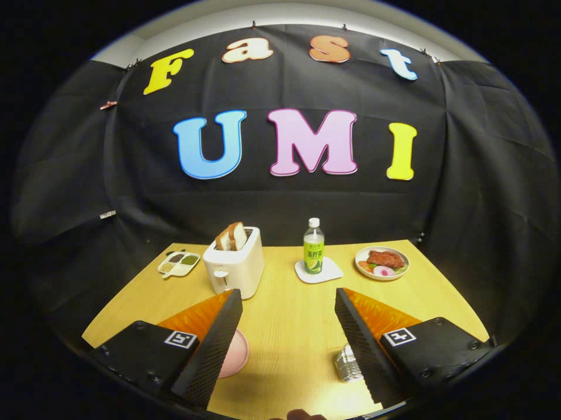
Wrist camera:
Is point (184, 122) farther from the camera than the pale wooden table @ (291, 326), or is it the other way around?
Point (184, 122)

Is point (369, 339) farther from the camera than point (300, 286), or is it the other way around?
Point (300, 286)

Is point (210, 249) farther from the camera than point (433, 191), or is it the other way around?
Point (433, 191)

How far is point (231, 112) from where the picture was taken?
69.5 cm

Tell me how far into the scene point (362, 169) sits, measured from the camera.
76.5 cm

